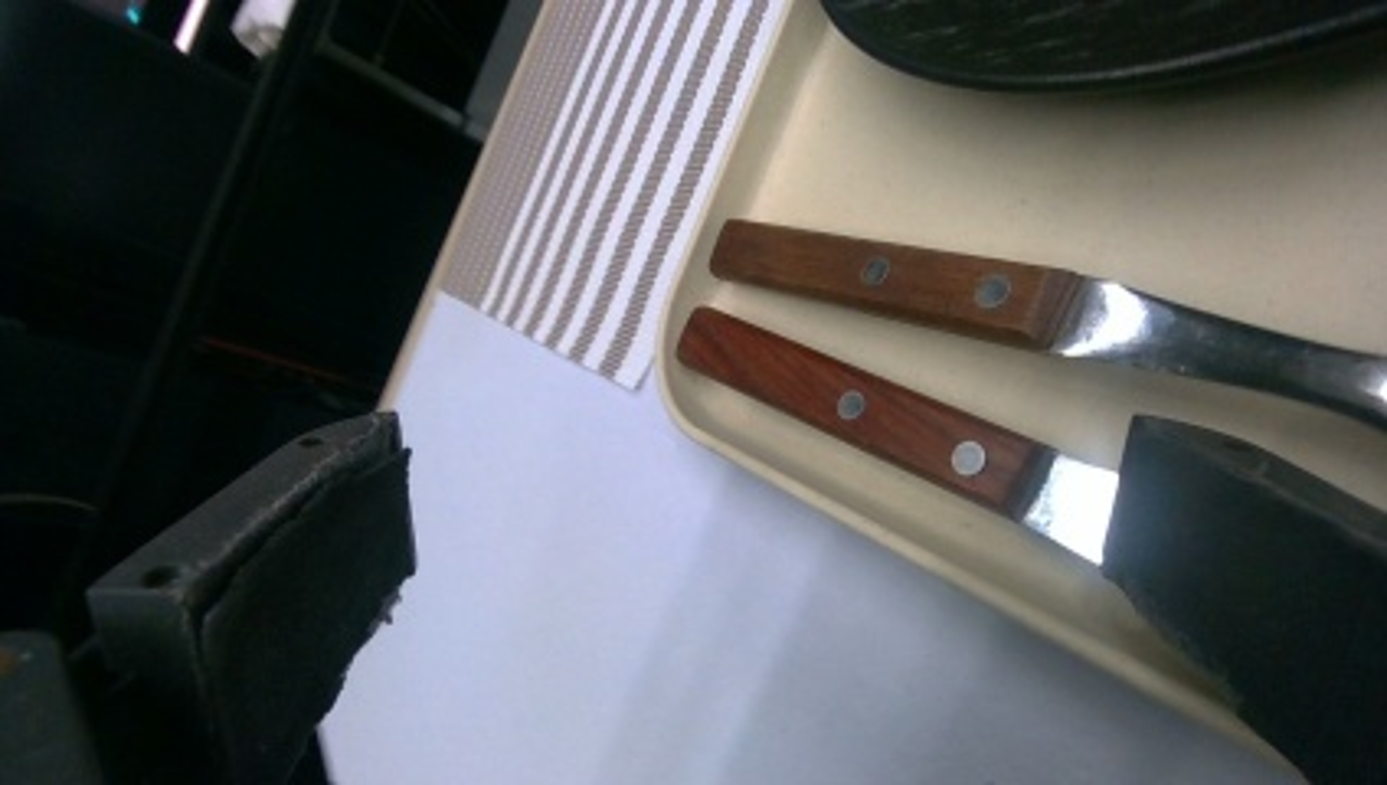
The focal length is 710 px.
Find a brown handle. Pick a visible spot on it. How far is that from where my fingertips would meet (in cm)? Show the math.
Where the fingertips would meet: pixel (754, 440), depth: about 11.4 cm
Brown handle: pixel (969, 296), depth: about 12.0 cm
Forward = object depth - fingertip depth = 12.0 - 11.4 = 0.6 cm
Right of the fingertips: about 3.7 cm
Down from the fingertips: about -2.4 cm
Straight-line distance = sqrt(forward^2 + right^2 + down^2) = sqrt(0.6^2 + 3.7^2 + (-2.4)^2) = 4.5 cm
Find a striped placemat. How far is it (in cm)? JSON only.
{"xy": [610, 142], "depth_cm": 28.2}
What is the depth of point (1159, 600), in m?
0.080
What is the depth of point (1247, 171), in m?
0.107
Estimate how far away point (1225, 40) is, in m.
0.096
